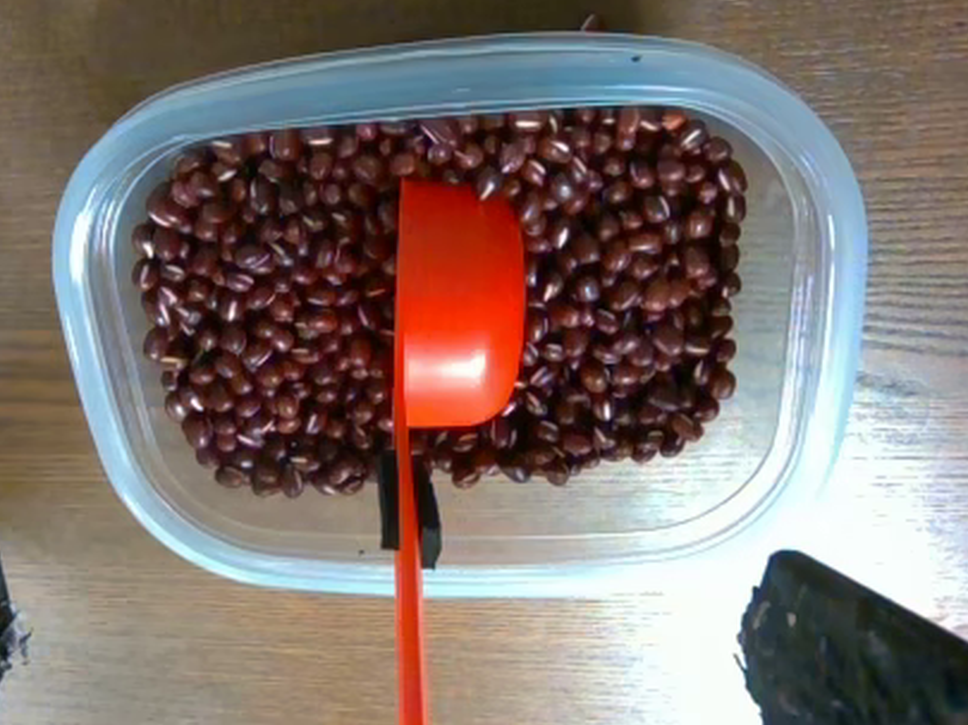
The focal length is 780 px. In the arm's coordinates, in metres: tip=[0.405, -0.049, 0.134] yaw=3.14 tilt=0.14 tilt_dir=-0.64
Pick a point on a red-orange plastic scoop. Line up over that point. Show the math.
Red-orange plastic scoop: at (460, 293)
Spot straight below the gripper: (428, 342)
Gap right in the image ≈ 0.006 m
Gap up in the image ≈ 0.011 m
Image right, in the arm's axes = (cos(yaw), sin(yaw)) = (cos(3.14), sin(3.14)) = (-1.000, 0.002)
Image up, in the arm's axes = (-sin(yaw), cos(yaw)) = (-0.002, -1.000)
Move = gap right · image right + gap up · image up = 0.006 · (-1.000, 0.002) + 0.011 · (-0.002, -1.000) = (-0.006, -0.011) m
Target = tip + move = (0.405, -0.049) + (-0.006, -0.011) = (0.399, -0.060) m
Length of the move = √((-0.006)² + (-0.011)²) = 0.013 m
Lined up to begin with (within 0.02 m)? 0.013 < 0.02, so yes
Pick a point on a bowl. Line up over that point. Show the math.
Bowl: at (598, 537)
Spot straight below the gripper: (428, 342)
Gap right in the image ≈ 0.040 m
Gap up in the image ≈ -0.048 m
Image right, in the arm's axes = (cos(yaw), sin(yaw)) = (cos(3.14), sin(3.14)) = (-1.000, 0.002)
Image up, in the arm's axes = (-sin(yaw), cos(yaw)) = (-0.002, -1.000)
Move = gap right · image right + gap up · image up = 0.040 · (-1.000, 0.002) + (-0.048) · (-0.002, -1.000) = (-0.040, 0.048) m
Target = tip + move = (0.405, -0.049) + (-0.040, 0.048) = (0.365, -0.001) m
Length of the move = √((-0.040)² + 0.048²) = 0.062 m
Lined up to begin with (within 0.02 m)? 0.062 ≥ 0.02, so no
